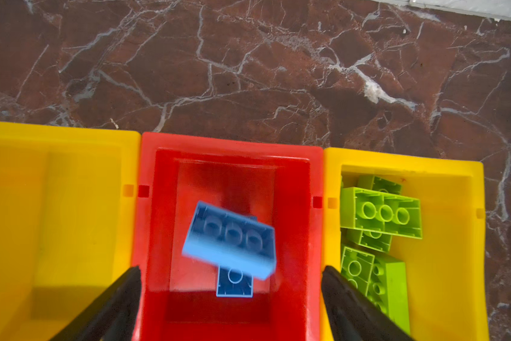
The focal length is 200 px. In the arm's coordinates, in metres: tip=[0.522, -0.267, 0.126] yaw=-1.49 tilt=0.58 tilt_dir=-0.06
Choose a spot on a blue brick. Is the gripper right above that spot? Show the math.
Blue brick: at (228, 240)
Where the gripper would land: (222, 251)
Error right in the picture ≈ 0.004 m
Error up in the picture ≈ 0.006 m
Picture right, in the arm's axes = (cos(yaw), sin(yaw)) = (cos(-1.49), sin(-1.49)) = (0.081, -0.997)
Picture up, in the arm's axes = (-sin(yaw), cos(yaw)) = (0.997, 0.081)
Move = error right × picture right + error up × picture up = 0.004 × (0.081, -0.997) + 0.006 × (0.997, 0.081) = (0.006, -0.004) m
New position = tip + move = (0.522, -0.267) + (0.006, -0.004) = (0.528, -0.271) m
Length of the move = √(0.006² + (-0.004)²) = 0.007 m
Lined up (within 0.02 m)? 0.007 < 0.02, so yes
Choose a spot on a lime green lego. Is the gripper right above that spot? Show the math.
Lime green lego: at (372, 210)
Where the gripper would land: (222, 251)
Error right in the picture ≈ 0.127 m
Error up in the picture ≈ 0.022 m
Picture right, in the arm's axes = (cos(yaw), sin(yaw)) = (cos(-1.49), sin(-1.49)) = (0.081, -0.997)
Picture up, in the arm's axes = (-sin(yaw), cos(yaw)) = (0.997, 0.081)
Move = error right × picture right + error up × picture up = 0.127 × (0.081, -0.997) + 0.022 × (0.997, 0.081) = (0.032, -0.125) m
New position = tip + move = (0.522, -0.267) + (0.032, -0.125) = (0.554, -0.392) m
Length of the move = √(0.032² + (-0.125)²) = 0.129 m
Lined up (within 0.02 m)? 0.129 ≥ 0.02, so no
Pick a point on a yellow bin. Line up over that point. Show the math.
Yellow bin: at (40, 186)
Where the gripper would land: (222, 251)
Error right in the picture ≈ -0.163 m
Error up in the picture ≈ 0.041 m
Picture right, in the arm's axes = (cos(yaw), sin(yaw)) = (cos(-1.49), sin(-1.49)) = (0.081, -0.997)
Picture up, in the arm's axes = (-sin(yaw), cos(yaw)) = (0.997, 0.081)
Move = error right × picture right + error up × picture up = -0.163 × (0.081, -0.997) + 0.041 × (0.997, 0.081) = (0.028, 0.166) m
New position = tip + move = (0.522, -0.267) + (0.028, 0.166) = (0.550, -0.101) m
Length of the move = √(0.028² + 0.166²) = 0.168 m
Lined up before the move (within 0.02 m)? 0.168 ≥ 0.02, so no
